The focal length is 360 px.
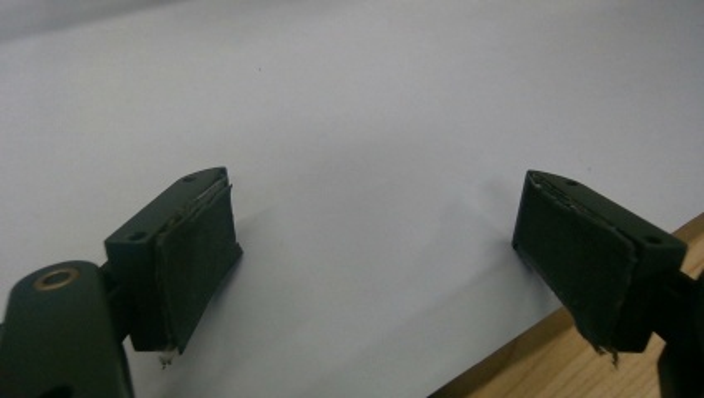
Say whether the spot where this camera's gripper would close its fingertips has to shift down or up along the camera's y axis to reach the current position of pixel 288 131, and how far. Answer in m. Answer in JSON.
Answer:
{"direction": "up", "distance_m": 0.019}

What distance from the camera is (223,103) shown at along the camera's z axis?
135 millimetres

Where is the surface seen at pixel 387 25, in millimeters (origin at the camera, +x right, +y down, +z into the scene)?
(16, -81, 166)

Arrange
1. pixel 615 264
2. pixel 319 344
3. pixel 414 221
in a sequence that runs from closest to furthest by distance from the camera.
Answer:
pixel 615 264, pixel 319 344, pixel 414 221

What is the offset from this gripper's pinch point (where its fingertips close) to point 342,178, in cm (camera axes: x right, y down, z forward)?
(-0.8, -0.2, 0.9)

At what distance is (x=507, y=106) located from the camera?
137mm

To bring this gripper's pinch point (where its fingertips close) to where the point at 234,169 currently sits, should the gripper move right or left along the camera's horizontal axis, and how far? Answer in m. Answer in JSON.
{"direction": "left", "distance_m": 0.043}

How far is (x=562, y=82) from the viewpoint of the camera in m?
0.15

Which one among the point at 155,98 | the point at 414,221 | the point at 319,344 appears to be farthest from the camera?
the point at 155,98

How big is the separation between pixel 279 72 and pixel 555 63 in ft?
0.38

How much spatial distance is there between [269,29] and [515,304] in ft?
0.49

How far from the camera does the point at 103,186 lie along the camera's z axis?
0.11 meters

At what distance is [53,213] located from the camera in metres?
0.11

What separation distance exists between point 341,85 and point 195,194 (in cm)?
8.5

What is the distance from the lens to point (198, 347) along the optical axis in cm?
8.7

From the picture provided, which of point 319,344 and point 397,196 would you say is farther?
point 397,196

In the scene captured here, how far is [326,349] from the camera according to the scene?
88mm

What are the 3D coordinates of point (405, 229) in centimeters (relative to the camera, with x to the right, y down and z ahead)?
(1.6, 0.9, 10.7)

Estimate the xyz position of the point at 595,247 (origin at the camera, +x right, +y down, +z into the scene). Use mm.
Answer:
(43, 9, 64)

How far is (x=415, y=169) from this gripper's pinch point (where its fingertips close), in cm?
2.1

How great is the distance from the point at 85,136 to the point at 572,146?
0.17 m

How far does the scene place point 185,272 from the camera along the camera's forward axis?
6.8 centimetres

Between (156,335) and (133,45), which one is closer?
(156,335)

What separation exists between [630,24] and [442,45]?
9.6 cm

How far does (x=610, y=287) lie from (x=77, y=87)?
0.18 meters

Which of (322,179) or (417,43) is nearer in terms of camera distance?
(322,179)

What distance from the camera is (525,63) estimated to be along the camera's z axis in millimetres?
153
